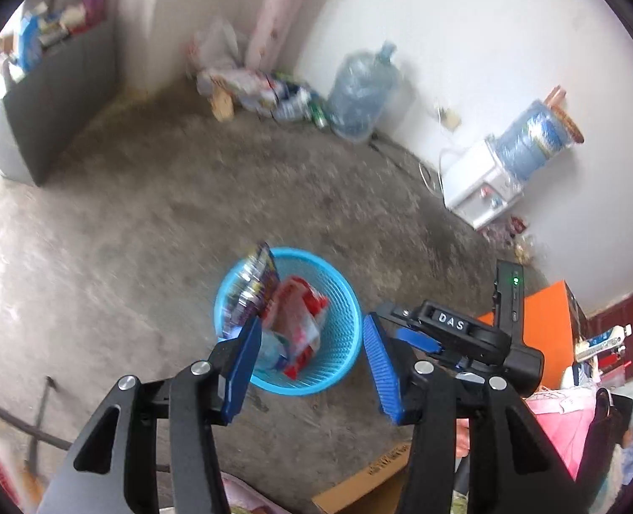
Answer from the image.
How far is pixel (x=279, y=364) from where the picture was taken? Reply in plain English.
It's about 15.5 inches away.

Which of these is closer to the viewer: pixel (x=287, y=443) or pixel (x=303, y=158)? Reply in plain English.
Closer: pixel (x=287, y=443)

What's the distance from my viewpoint to pixel (x=230, y=145)? Reply in plain English.
Somewhere near 32.0 inches.

What's the depth to pixel (x=115, y=312)? Reply in plain English.
18.2 inches, roughly.

